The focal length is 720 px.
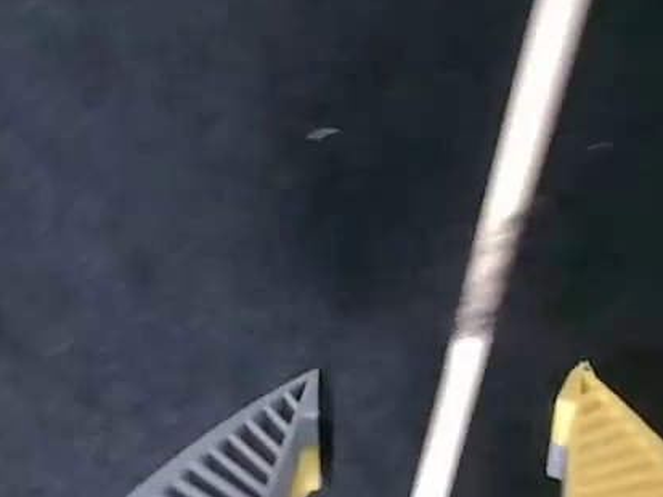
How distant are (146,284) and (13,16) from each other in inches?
2.24

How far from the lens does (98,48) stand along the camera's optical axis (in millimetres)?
146

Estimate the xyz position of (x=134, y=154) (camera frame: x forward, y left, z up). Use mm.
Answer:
(151, 39, 19)

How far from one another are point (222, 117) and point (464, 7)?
0.051 metres

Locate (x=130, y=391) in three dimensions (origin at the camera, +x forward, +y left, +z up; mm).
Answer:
(166, 45, -33)

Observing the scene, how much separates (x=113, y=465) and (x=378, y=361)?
6.8 centimetres

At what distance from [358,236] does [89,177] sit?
56 mm

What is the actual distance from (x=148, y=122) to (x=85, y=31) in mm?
20

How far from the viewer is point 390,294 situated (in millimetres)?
153

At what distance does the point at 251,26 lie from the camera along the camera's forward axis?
0.462ft

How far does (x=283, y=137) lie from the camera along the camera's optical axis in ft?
0.479

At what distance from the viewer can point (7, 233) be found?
158mm

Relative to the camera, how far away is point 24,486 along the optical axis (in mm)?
176

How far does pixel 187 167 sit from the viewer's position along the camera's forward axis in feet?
0.492

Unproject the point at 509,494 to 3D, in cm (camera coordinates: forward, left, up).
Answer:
(16.4, -4.1, -5.7)

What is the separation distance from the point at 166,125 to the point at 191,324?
4.2 centimetres

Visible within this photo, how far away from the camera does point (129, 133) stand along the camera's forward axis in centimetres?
15.0

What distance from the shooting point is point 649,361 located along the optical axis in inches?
5.90
